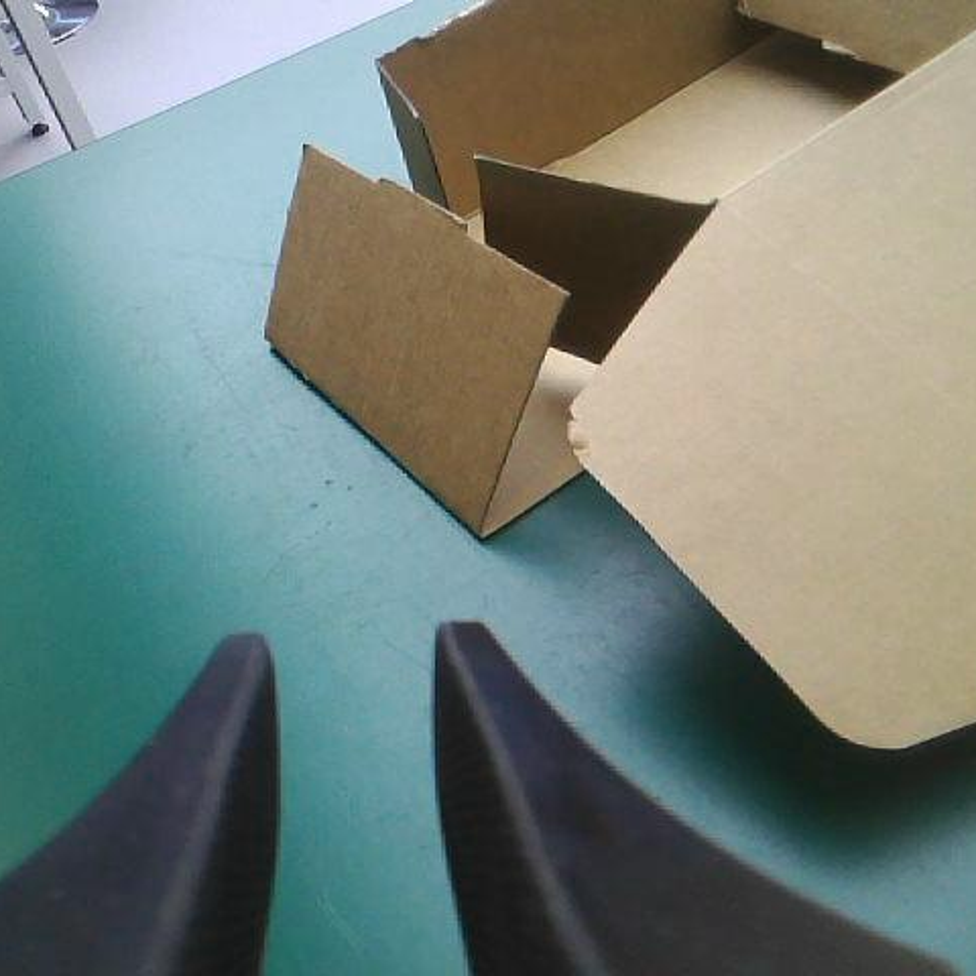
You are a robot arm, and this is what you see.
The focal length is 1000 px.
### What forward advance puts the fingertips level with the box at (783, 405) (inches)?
5.3 in.

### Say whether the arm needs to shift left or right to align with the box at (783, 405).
Right.

